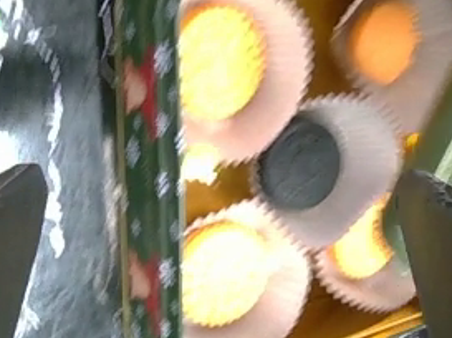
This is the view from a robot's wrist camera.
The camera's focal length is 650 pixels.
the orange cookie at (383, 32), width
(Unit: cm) 4.2
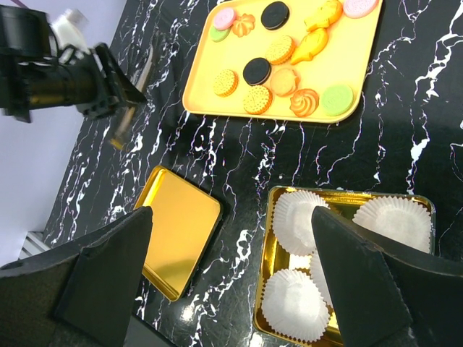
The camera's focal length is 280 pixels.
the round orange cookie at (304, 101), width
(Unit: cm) 3.7
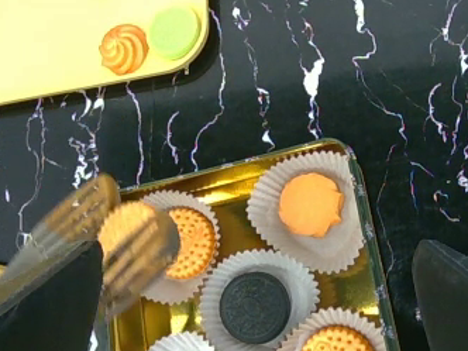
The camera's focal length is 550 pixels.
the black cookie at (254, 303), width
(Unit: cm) 4.6
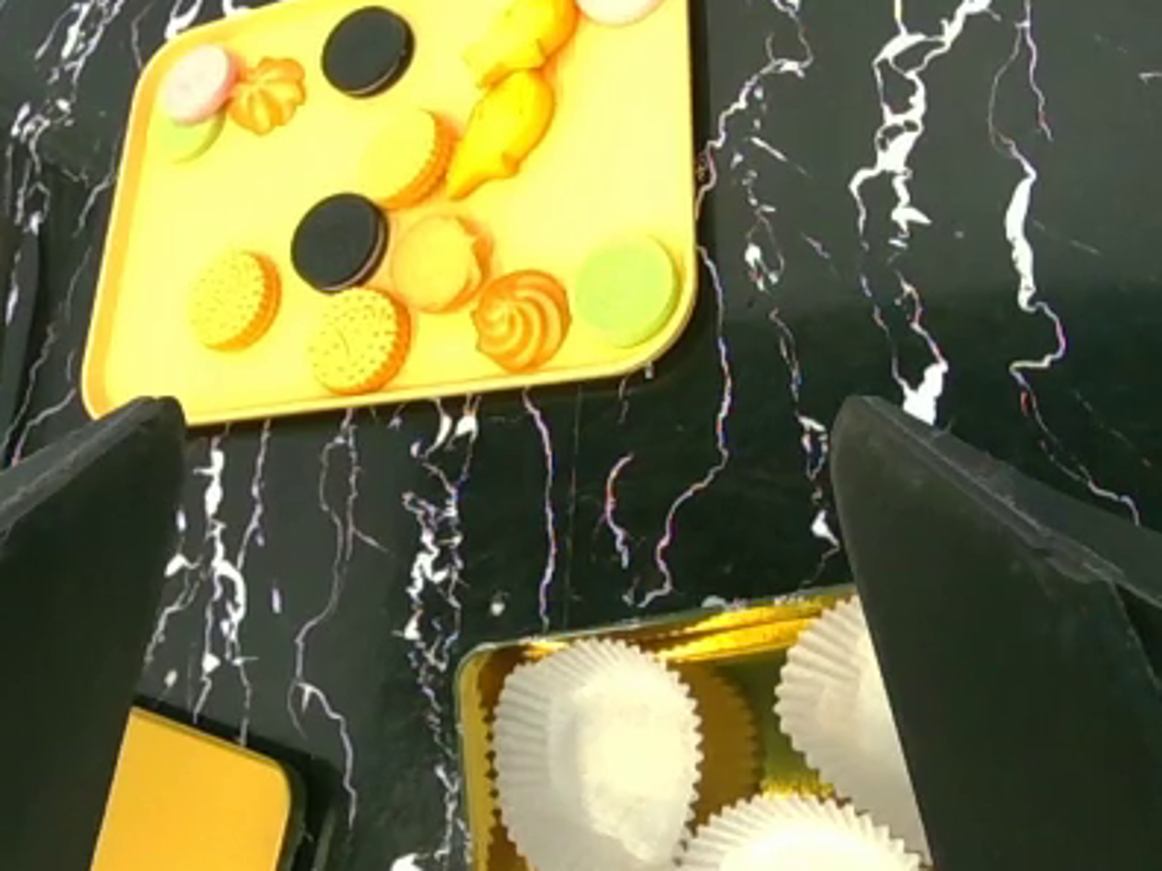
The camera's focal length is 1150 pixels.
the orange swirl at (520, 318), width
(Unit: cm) 3.8
